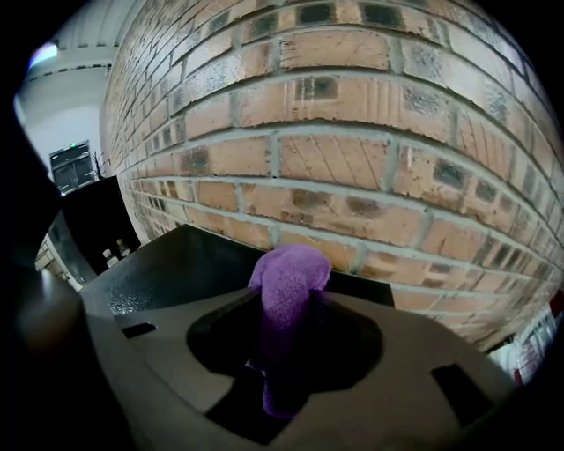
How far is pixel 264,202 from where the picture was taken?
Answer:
around 180 millimeters
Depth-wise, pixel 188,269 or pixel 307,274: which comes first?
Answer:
pixel 307,274
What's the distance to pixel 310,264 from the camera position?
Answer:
around 103 millimeters
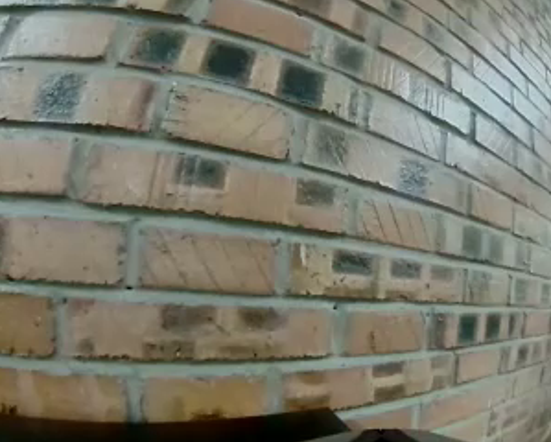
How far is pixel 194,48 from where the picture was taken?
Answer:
around 261 millimeters
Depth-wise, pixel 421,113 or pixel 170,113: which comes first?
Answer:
pixel 170,113
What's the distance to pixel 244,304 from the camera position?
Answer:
around 240 millimeters
